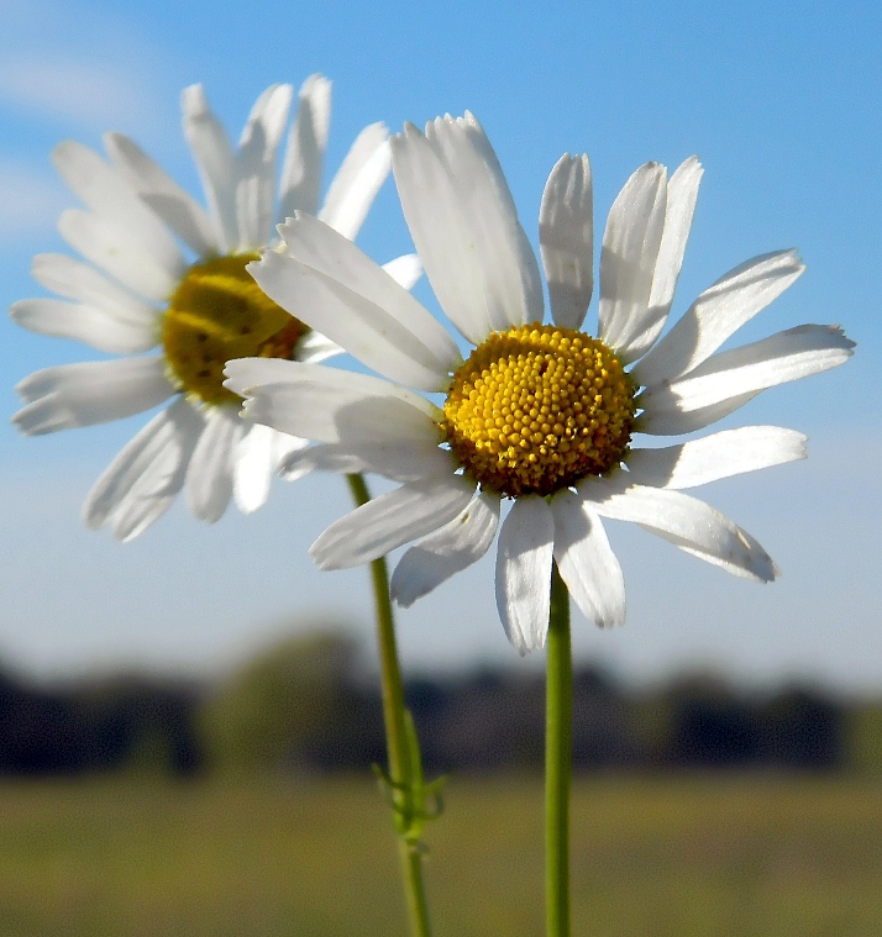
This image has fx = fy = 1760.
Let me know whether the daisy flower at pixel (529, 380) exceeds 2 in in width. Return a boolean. false
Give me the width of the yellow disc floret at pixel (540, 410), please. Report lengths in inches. 0.4 in
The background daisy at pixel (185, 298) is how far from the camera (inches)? 5.5 in
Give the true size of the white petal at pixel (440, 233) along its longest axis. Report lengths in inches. 0.5 in
